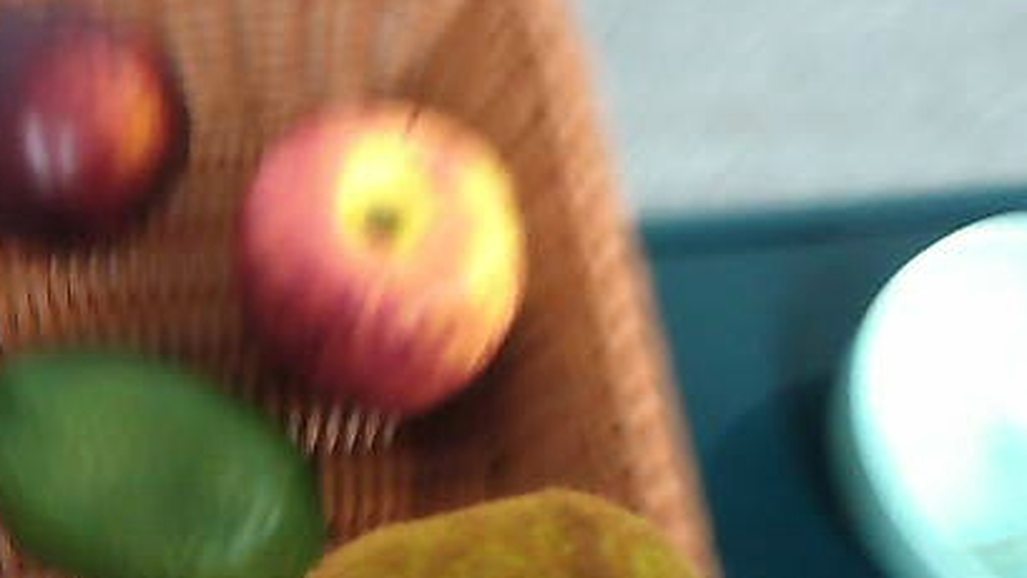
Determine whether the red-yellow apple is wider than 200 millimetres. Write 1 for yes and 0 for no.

0

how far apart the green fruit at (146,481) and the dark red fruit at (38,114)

92 millimetres.

